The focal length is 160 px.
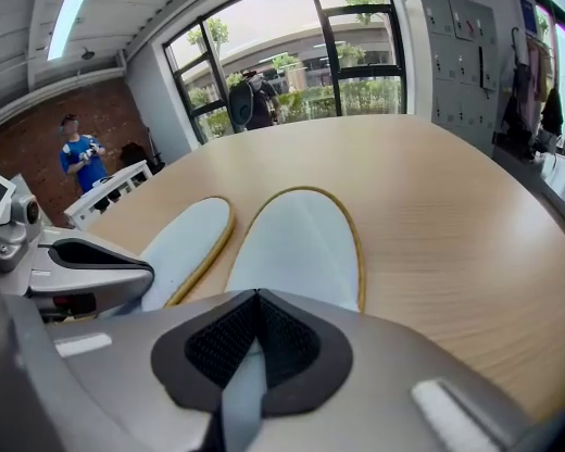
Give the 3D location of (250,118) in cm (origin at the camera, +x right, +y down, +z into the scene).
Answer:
(-30.8, -109.9, 145.2)

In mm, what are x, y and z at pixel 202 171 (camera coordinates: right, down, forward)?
(-197, -136, 362)

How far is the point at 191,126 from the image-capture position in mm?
2366

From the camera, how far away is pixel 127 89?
1626mm

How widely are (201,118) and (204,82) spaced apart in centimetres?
65.5

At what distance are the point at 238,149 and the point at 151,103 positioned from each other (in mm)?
3264

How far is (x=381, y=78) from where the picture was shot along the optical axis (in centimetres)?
141.4

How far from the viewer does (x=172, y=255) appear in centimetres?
15.0

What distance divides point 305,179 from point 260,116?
1.762 meters

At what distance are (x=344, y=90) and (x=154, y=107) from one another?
10.278ft

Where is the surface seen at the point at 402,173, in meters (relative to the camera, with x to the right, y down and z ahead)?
(0.160, -0.065, 0.188)

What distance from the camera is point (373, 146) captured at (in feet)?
0.906

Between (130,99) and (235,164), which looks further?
(130,99)

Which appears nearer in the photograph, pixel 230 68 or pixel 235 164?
pixel 235 164

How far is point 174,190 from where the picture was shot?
0.994 feet

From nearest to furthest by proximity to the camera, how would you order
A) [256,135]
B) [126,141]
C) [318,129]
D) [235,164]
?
1. [235,164]
2. [318,129]
3. [256,135]
4. [126,141]

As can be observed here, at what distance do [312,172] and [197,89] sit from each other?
3.082 m

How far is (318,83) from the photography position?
1.647 m

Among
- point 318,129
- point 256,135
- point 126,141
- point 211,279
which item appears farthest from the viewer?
point 126,141

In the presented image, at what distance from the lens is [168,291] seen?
11.9cm

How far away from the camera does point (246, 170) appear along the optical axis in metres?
0.297

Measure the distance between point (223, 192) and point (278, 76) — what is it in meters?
2.404

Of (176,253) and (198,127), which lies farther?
(198,127)
